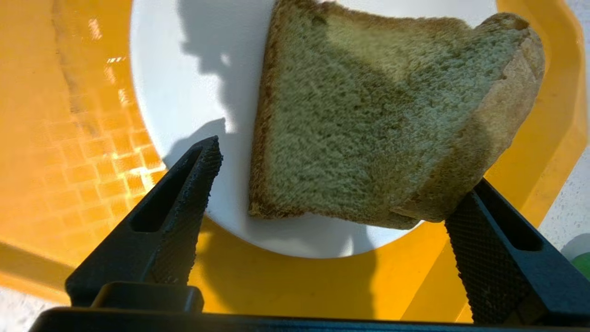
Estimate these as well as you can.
Query: Estimate the distance between the camera and point (x=307, y=31). No need to be exact.
Result: 0.12 meters.
Query: Quick sanity check: the white plate at (x=184, y=68) more than 0.065 meters out from the camera?
Result: Yep.
Query: Compared with point (x=257, y=255), is point (x=181, y=60) farther from the camera?
Result: Nope.
